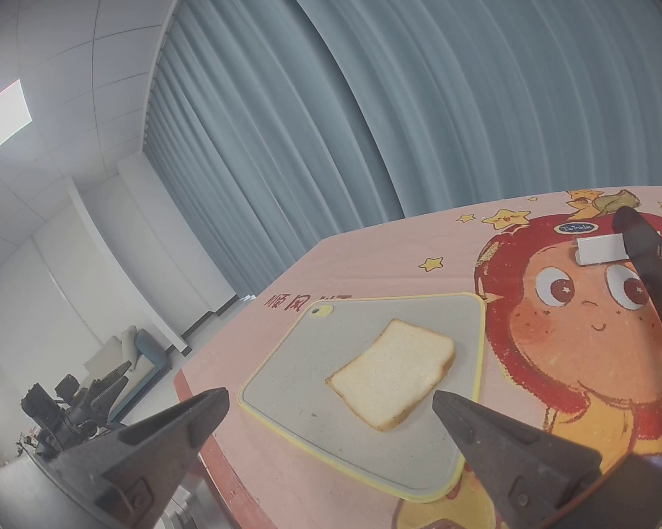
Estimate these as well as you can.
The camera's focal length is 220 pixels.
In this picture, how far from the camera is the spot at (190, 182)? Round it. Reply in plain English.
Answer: In camera coordinates, the spot at (190, 182) has a depth of 210 cm.
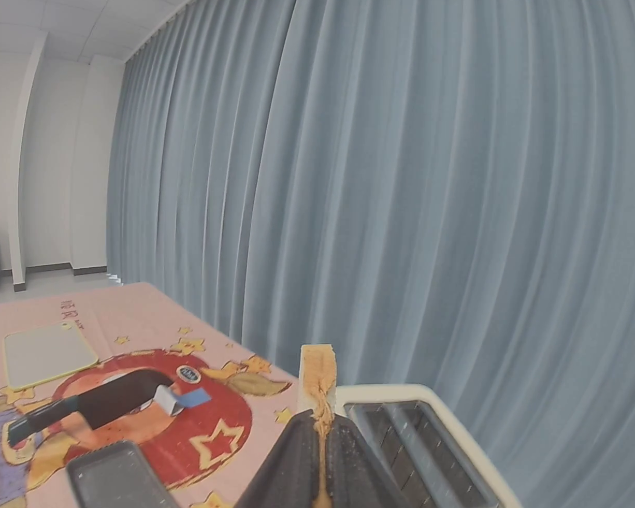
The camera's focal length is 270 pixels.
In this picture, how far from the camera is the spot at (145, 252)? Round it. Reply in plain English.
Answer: In camera coordinates, the spot at (145, 252) has a depth of 214 cm.
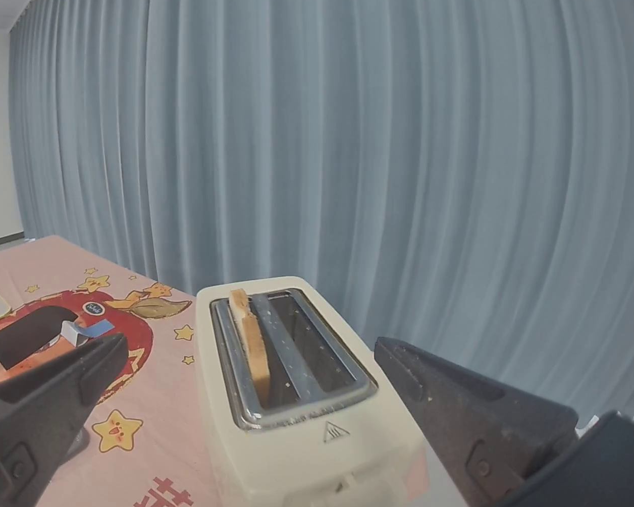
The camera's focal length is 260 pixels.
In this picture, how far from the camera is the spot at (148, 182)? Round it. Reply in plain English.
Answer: In camera coordinates, the spot at (148, 182) has a depth of 99 cm.
